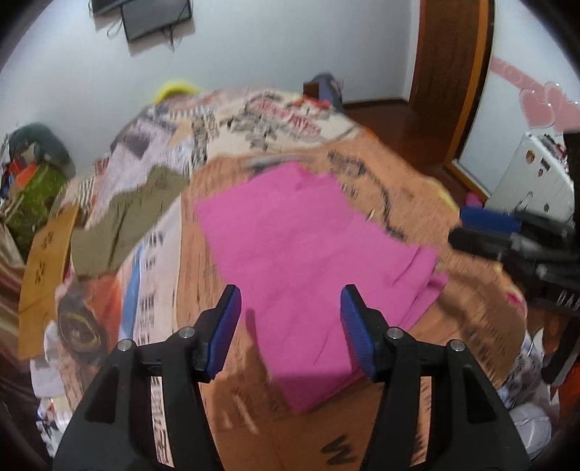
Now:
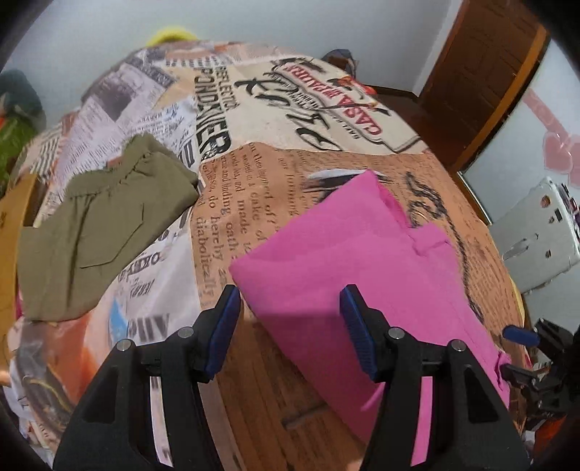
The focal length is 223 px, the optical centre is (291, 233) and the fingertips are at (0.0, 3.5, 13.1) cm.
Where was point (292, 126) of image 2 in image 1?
[248, 142]
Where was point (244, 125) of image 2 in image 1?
[218, 147]
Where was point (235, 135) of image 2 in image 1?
[210, 154]
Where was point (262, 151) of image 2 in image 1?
[223, 159]
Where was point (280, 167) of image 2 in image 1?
[230, 164]
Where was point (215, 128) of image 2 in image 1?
[200, 152]
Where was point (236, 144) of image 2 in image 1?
[209, 159]
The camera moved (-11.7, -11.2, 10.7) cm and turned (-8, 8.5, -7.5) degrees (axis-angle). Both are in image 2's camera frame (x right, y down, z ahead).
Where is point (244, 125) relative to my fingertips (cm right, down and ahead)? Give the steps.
Match in image 1: (218, 147)
Lens distortion: too large to triangulate
Depth ≈ 23.5 cm
Right of the camera ≈ -5.5 cm
Down from the camera ≈ -12.7 cm
Offset = (right, down, depth) - fingertips = (-5.5, -12.7, 23.5) - (0.0, 3.5, 13.1) = (-5.5, -16.2, 10.4) cm
Between the fingers? no
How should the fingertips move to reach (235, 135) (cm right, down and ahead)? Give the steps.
Match in image 1: (210, 154)
Lens distortion: too large to triangulate
Depth ≈ 21.9 cm
Right of the camera ≈ -6.1 cm
Down from the camera ≈ -10.6 cm
Offset = (right, down, depth) - fingertips = (-6.1, -10.6, 21.9) - (0.0, 3.5, 13.1) = (-6.1, -14.1, 8.8) cm
Between the fingers? no
